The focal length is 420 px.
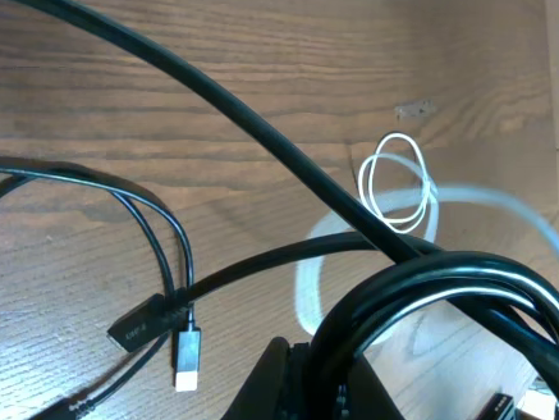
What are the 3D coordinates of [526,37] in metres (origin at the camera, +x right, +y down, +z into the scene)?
(0.418, -0.292, 0.670)

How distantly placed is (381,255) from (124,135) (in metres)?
0.264

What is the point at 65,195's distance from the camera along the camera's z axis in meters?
0.227

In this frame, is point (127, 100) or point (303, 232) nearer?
point (127, 100)

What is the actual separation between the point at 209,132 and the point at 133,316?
125mm

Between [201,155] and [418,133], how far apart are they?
0.271m

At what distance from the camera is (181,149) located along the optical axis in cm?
26.9

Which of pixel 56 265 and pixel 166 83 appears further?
pixel 166 83

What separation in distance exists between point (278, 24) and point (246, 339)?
237mm

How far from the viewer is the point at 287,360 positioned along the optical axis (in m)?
0.083

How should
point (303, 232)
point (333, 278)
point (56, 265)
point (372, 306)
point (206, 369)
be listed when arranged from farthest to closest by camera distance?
1. point (333, 278)
2. point (303, 232)
3. point (206, 369)
4. point (56, 265)
5. point (372, 306)

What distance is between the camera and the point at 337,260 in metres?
0.363

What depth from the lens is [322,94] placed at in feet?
1.157

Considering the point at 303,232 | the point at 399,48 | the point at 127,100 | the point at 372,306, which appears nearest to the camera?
the point at 372,306

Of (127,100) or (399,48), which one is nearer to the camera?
(127,100)

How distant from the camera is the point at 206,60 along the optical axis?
0.922 feet

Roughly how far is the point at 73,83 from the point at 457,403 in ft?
1.783

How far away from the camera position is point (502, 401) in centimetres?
58.7

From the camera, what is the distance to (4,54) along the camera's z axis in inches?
8.30

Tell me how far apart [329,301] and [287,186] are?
0.359 ft

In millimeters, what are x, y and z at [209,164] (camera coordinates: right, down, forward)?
(-46, -30, 282)

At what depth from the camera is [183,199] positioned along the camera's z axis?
0.271m

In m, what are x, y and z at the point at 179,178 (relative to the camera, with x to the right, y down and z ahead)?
(-0.062, -0.020, 0.269)
